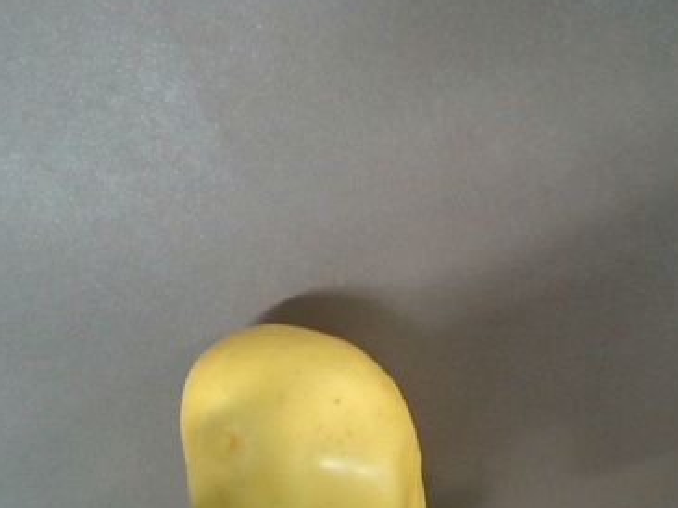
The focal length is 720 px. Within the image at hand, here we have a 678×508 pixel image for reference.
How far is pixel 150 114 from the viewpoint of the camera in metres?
0.179

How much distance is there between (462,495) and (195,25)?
0.140 meters

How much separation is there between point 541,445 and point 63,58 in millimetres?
155

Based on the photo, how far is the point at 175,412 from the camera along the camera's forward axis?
20.1 cm

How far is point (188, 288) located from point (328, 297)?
3.7cm

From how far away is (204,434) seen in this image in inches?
6.10

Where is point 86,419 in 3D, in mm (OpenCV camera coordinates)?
(-72, 48, 206)

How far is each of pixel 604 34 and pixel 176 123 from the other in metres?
0.101

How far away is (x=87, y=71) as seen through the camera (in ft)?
0.586

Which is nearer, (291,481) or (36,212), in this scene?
(291,481)

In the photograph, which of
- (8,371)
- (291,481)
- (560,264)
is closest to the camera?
(291,481)

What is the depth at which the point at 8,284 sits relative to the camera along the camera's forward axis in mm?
198

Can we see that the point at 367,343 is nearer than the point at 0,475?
Yes

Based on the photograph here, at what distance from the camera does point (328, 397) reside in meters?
0.153

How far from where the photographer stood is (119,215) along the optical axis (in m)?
0.187

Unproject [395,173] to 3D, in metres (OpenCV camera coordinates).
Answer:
(0.014, -0.019, 0.174)

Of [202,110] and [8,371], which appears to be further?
[8,371]

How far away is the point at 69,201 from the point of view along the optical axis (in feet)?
0.618

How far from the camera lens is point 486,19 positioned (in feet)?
0.530

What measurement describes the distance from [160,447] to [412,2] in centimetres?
13.7

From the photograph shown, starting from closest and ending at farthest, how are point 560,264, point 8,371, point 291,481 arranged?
point 291,481
point 560,264
point 8,371

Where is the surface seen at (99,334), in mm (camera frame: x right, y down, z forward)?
(-65, 22, 198)

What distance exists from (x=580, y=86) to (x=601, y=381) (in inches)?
2.91
